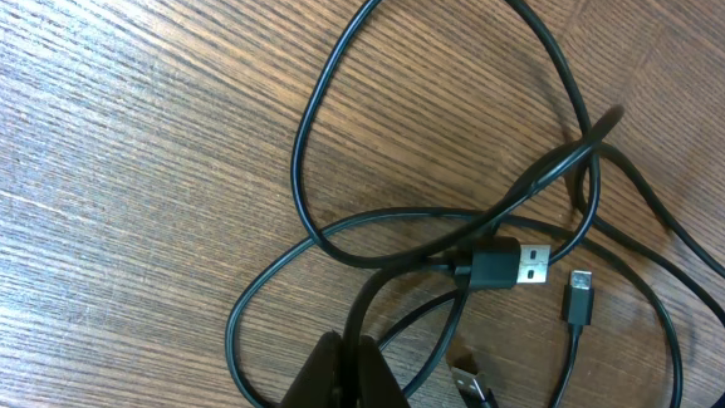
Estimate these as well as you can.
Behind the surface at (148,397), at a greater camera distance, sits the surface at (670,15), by 0.024 meters.
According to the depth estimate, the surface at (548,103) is 0.156 meters from the camera.
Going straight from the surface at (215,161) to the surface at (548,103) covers 0.123 meters.
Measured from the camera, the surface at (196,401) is 0.143 meters away.
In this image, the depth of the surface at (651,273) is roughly 0.188 meters.
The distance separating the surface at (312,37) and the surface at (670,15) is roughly 0.142 meters.
